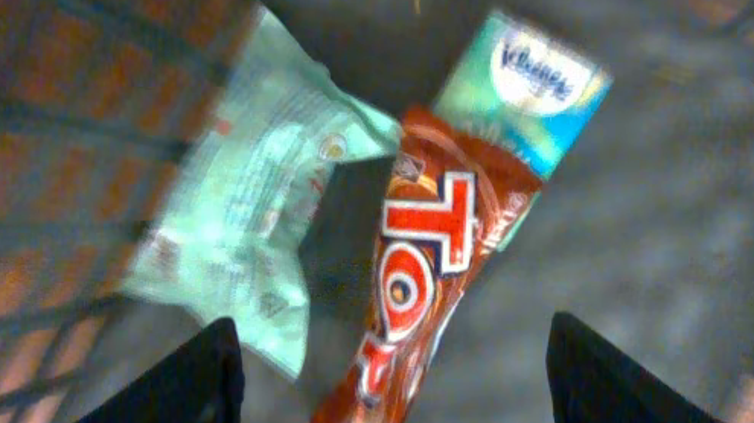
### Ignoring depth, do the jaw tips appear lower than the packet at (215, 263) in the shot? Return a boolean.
True.

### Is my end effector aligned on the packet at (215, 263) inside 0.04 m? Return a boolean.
False

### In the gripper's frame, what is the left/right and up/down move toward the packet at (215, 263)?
Go 0.064 m left and 0.036 m down.

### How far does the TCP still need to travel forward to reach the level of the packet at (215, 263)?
0.072 m along the approach axis.

